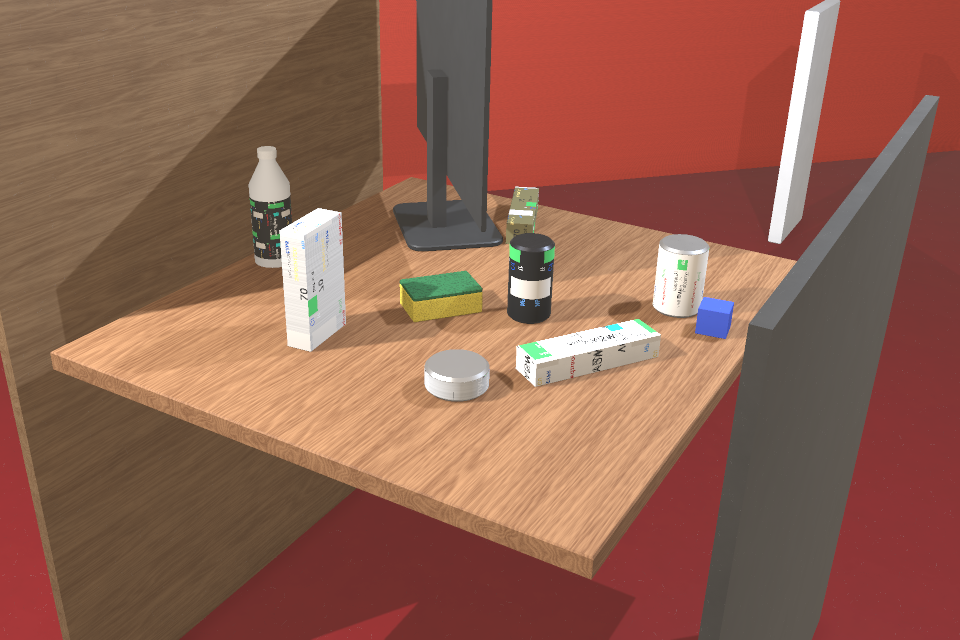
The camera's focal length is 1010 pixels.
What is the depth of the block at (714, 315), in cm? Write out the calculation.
Real size ~ 5.5 cm
Edges: (711, 335), (717, 299)
Size in the image = sqrt((717 - 711)**2 + (335 - 299)**2) = 36 px
Depth = focal length * real size / size in the image = 1010 * 5.5 / 36 = 154.3 cm
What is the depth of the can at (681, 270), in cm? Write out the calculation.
Real size ~ 12.5 cm
Edges: (676, 317), (685, 235)
Size in the image = sqrt((685 - 676)**2 + (317 - 235)**2) = 82 px
Depth = focal length * real size / size in the image = 1010 * 12.5 / 82 = 154.0 cm
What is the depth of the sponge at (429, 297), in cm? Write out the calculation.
Real size ~ 12.5 cm
Edges: (400, 302), (482, 290)
Size in the image = sqrt((482 - 400)**2 + (302 - 290)**2) = 83 px
Depth = focal length * real size / size in the image = 1010 * 12.5 / 83 = 152.1 cm
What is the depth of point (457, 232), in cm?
179.6
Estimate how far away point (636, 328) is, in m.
1.420
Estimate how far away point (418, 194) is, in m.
1.998
